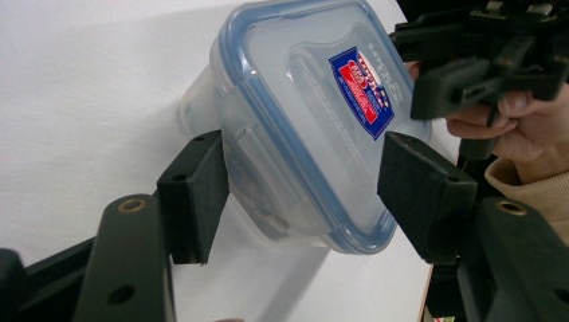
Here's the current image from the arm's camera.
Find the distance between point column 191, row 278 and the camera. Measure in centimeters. 10.3 cm
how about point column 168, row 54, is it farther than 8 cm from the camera yep
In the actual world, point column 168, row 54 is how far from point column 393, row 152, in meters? 0.102 m
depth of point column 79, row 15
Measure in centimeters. 10.6 cm
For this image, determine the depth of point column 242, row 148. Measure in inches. 3.4 in
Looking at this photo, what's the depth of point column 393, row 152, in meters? 0.084 m
